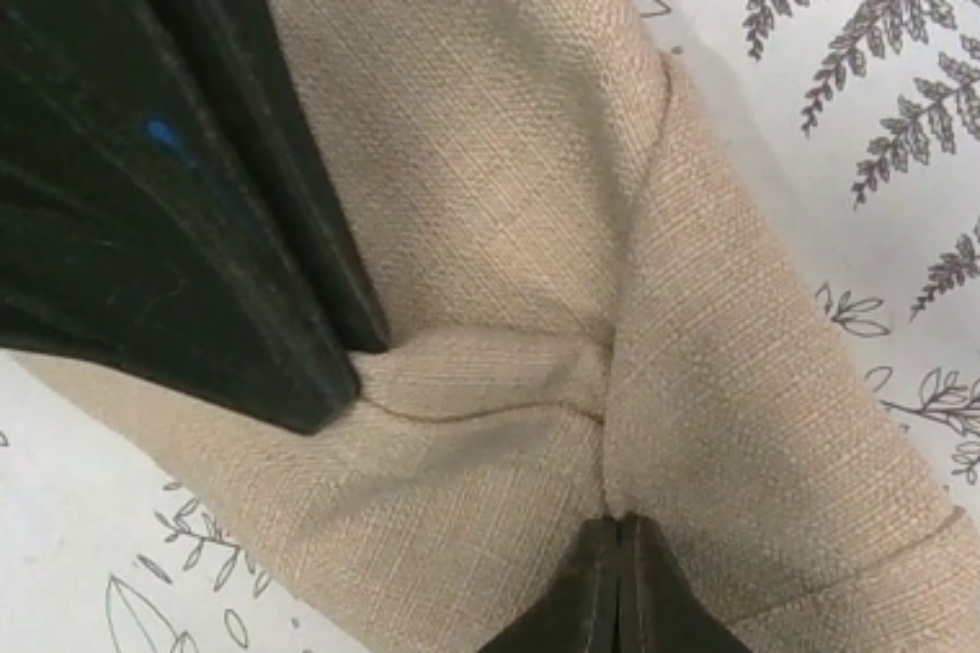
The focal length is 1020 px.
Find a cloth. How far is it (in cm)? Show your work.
Position in the image: (615, 349)
Opposite edges: (217, 513), (723, 160)
Span in the image = √((723 − 217)² + (513 − 160)²) = 617 px
Real span ≈ 9.4 cm
Depth = focal length × real span ÷ span in the image = 1020 × 9.4 ÷ 617 = 15.5 cm
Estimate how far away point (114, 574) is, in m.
0.18
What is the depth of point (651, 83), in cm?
13.8
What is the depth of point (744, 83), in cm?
14.6
